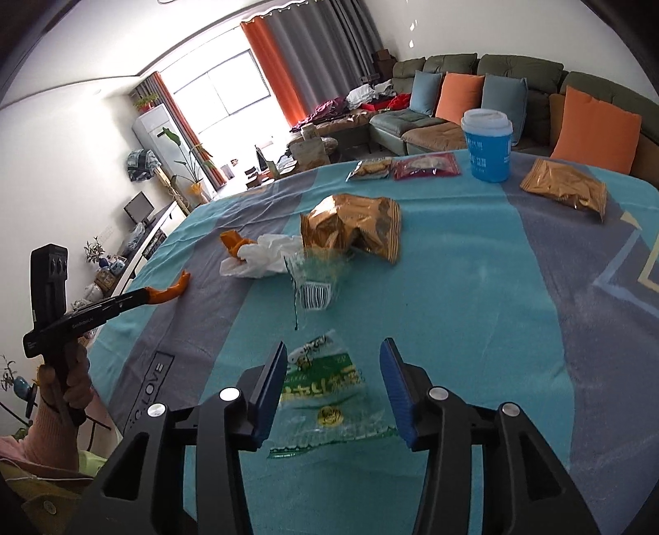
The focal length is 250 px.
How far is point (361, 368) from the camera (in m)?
0.15
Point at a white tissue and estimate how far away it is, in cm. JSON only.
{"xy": [264, 257], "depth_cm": 21.8}
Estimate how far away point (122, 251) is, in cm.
185.5
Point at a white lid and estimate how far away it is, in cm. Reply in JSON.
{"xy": [487, 121], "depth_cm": 18.1}
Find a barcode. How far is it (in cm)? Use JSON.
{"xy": [314, 287], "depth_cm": 17.3}
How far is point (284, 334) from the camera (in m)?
0.19
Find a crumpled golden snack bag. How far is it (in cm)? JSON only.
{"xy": [354, 228], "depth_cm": 19.6}
